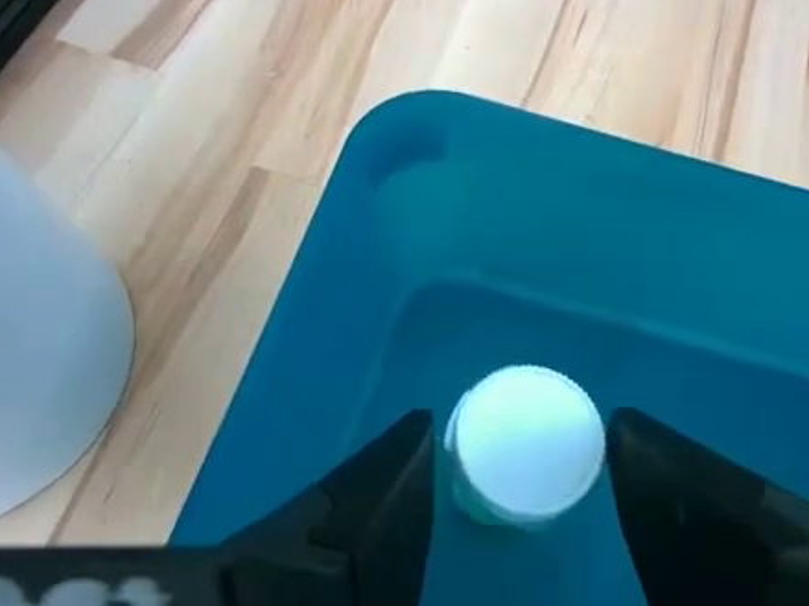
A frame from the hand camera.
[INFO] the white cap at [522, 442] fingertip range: 7 millimetres.
